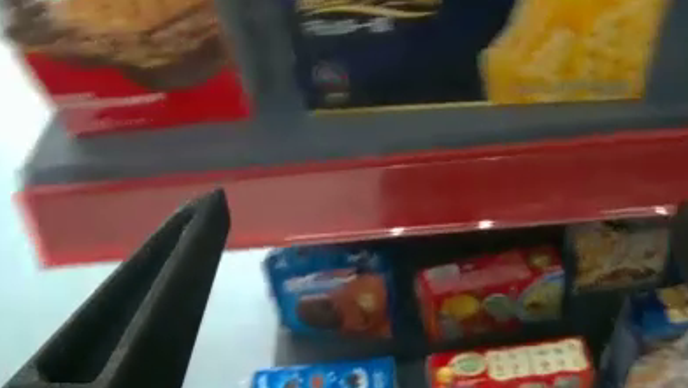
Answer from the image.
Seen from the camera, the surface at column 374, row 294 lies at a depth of 62 cm.
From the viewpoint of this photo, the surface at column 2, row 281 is 166 cm away.
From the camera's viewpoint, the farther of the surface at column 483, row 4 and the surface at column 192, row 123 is the surface at column 192, row 123.
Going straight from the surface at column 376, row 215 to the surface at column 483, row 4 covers 10 cm.
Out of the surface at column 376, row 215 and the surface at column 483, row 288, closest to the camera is the surface at column 376, row 215.
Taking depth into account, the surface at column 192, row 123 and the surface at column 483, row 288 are 38 cm apart.
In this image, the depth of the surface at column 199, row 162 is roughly 28 cm.
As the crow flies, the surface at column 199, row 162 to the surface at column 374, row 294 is 37 cm.
